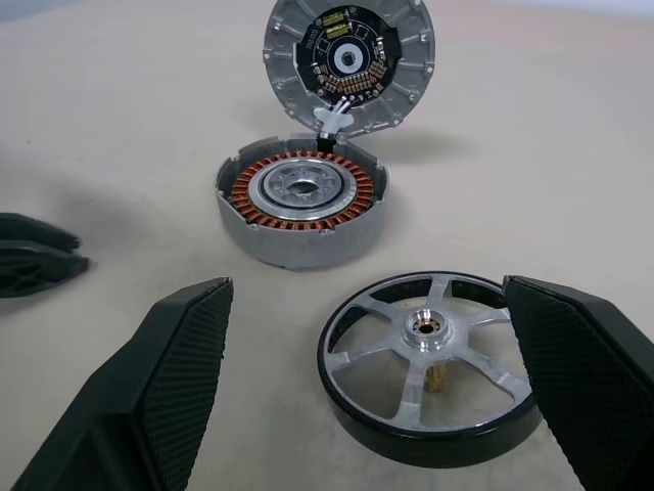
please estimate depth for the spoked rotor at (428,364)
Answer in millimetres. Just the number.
132
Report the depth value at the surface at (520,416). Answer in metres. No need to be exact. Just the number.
0.11
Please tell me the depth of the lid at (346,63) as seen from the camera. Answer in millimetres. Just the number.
225
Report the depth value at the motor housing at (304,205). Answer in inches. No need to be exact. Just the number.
8
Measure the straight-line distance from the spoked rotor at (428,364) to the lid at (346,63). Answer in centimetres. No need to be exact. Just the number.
17
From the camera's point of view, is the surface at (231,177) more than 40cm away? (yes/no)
no
